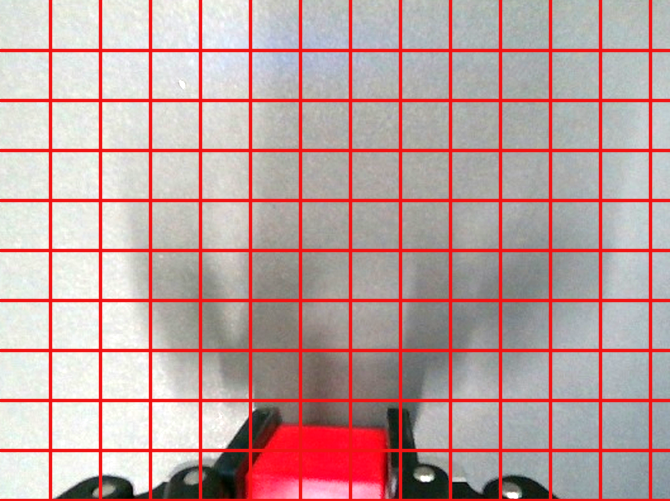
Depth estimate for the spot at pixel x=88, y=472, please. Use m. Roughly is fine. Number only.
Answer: 0.15
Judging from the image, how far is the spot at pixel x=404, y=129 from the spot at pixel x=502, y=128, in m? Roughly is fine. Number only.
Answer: 0.03
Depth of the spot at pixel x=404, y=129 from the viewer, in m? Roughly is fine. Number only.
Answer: 0.14
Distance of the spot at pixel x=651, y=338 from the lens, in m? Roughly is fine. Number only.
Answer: 0.15
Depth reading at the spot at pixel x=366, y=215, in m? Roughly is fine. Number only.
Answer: 0.14
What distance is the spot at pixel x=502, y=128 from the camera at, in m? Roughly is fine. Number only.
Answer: 0.14
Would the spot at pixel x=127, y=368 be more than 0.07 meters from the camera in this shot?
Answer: Yes.
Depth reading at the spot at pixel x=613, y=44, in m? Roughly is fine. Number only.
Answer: 0.13
